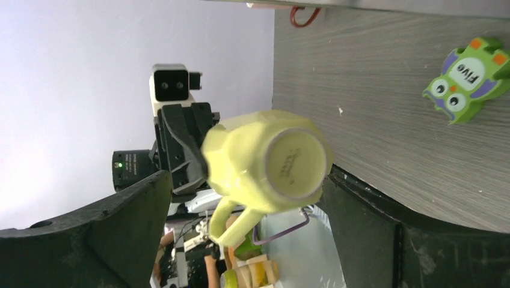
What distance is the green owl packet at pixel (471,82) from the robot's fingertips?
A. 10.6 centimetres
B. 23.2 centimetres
B
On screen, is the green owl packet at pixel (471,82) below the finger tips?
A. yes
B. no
B
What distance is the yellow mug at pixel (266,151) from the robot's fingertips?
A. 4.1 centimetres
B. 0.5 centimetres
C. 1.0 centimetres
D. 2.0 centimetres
D
